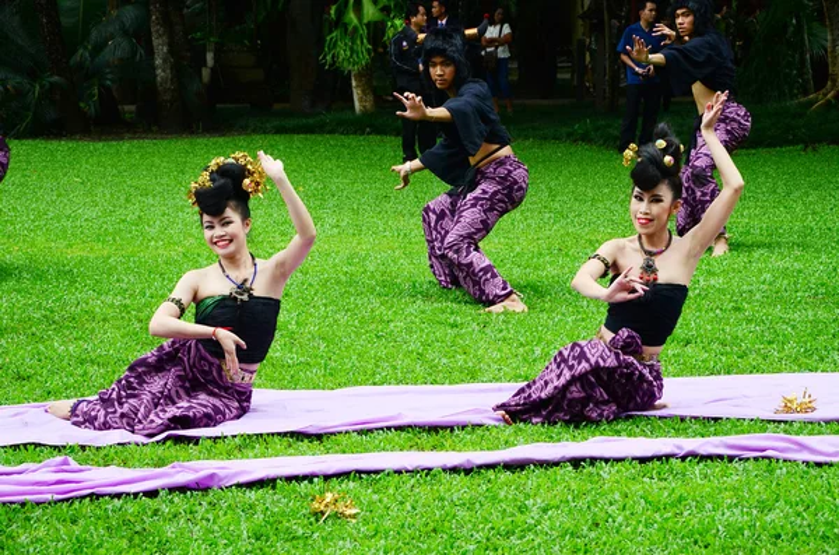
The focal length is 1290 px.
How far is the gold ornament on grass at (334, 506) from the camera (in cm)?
427.0
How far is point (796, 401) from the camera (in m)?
5.469
